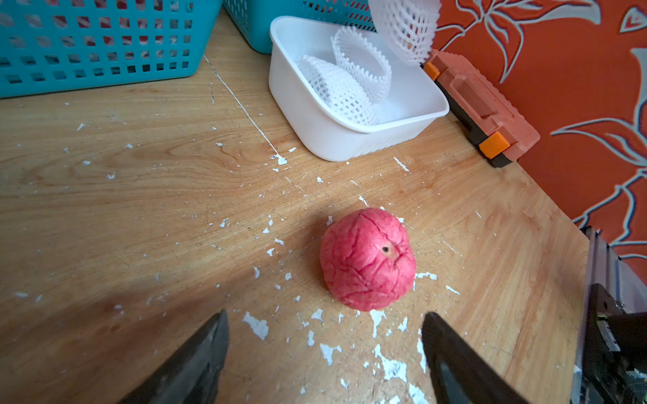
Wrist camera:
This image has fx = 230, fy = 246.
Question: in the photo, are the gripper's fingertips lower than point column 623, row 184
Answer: yes

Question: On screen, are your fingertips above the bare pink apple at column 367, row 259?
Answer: no

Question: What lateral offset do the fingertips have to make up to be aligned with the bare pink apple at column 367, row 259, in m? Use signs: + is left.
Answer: -0.026

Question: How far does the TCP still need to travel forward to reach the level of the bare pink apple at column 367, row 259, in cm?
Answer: 5.0

